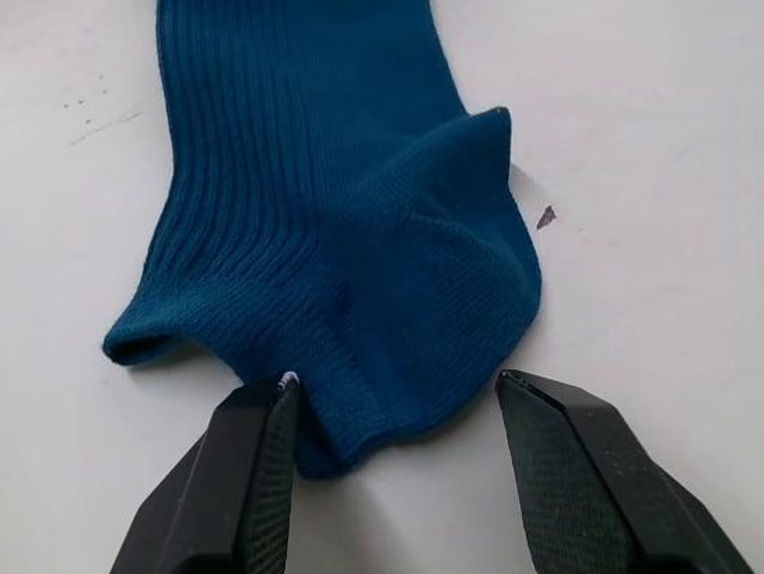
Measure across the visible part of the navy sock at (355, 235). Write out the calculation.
Actual size ≈ 8.1 cm
Edge pixels: (166, 205), (537, 264)
Apparent size = √((537 - 166)² + (264 - 205)²) = 376 px
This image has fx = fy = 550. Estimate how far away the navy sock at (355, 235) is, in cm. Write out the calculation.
Distance = focal length · actual size / apparent size = 550 · 8.1 / 376 = 11.8 cm
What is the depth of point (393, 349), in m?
0.101
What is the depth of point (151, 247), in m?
0.117
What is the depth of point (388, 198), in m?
0.111
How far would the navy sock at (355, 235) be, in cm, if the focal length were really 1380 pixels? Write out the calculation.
Distance = focal length · actual size / apparent size = 1380 · 8.1 / 376 = 29.7 cm
